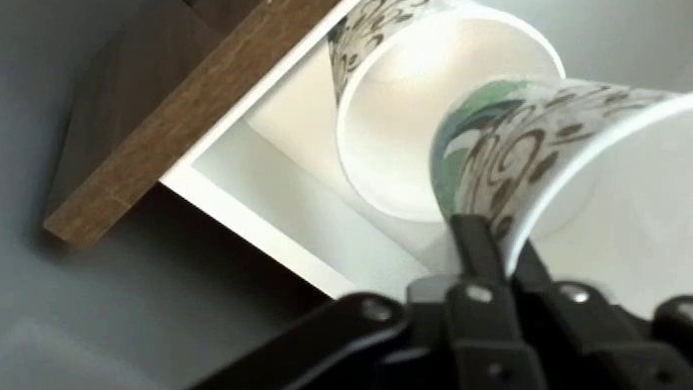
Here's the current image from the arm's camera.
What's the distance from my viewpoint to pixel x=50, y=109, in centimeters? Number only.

35.7

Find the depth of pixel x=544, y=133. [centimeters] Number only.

16.2

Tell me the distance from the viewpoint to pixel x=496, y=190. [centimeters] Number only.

16.5

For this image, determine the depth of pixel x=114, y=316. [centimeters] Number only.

28.6

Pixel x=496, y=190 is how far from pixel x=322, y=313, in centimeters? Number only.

6.2

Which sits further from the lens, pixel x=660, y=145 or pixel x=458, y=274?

pixel x=660, y=145

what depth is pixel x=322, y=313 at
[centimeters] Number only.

12.1

